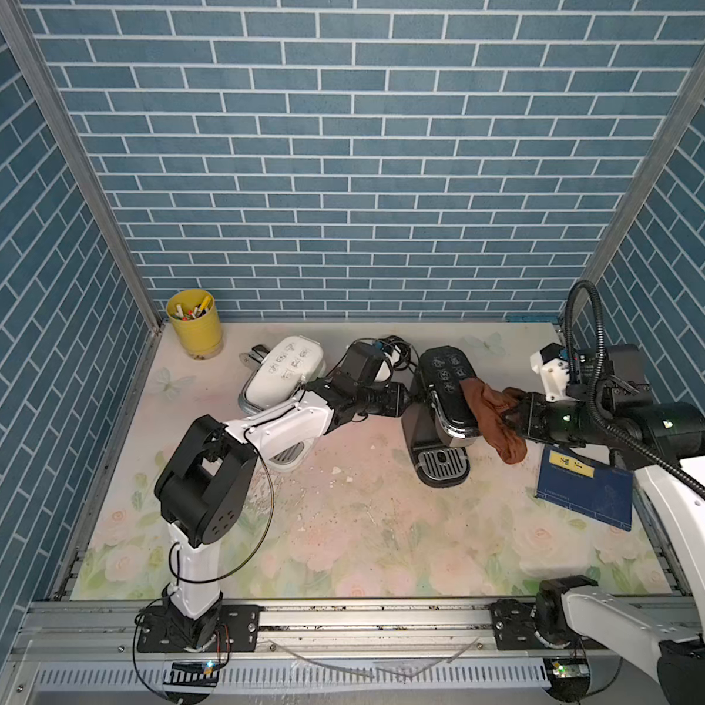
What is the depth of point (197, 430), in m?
0.52
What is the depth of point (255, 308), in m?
1.25
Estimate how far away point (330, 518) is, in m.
0.88
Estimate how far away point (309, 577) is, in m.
0.81
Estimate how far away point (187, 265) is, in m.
1.12
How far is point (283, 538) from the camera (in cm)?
85.4
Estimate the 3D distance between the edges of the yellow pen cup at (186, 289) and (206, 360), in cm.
18.4
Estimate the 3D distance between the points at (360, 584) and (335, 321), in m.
0.72
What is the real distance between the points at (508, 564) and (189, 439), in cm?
65.8
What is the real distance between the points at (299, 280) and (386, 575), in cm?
74.1
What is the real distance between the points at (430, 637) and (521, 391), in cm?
45.3
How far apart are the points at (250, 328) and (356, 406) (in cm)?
59.4
